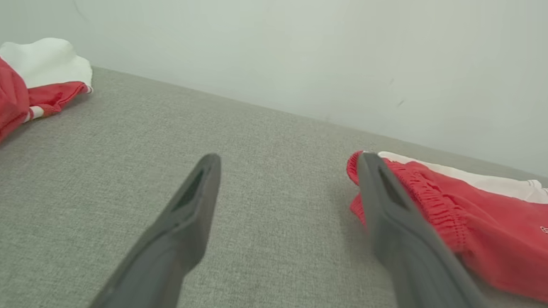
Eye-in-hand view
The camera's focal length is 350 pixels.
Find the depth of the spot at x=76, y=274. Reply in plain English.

I'd estimate 20.6 cm.

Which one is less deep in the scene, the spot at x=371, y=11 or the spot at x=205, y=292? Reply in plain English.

The spot at x=205, y=292, I think.

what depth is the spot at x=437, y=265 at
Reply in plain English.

About 6.7 cm.

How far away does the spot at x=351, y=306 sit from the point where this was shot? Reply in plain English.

Depth: 22.2 cm.

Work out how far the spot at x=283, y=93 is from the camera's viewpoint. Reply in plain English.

I'd estimate 63.9 cm.

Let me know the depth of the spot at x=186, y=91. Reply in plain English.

Somewhere near 46.4 cm.

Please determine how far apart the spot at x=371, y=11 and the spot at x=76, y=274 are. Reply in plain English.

I get 54.2 cm.

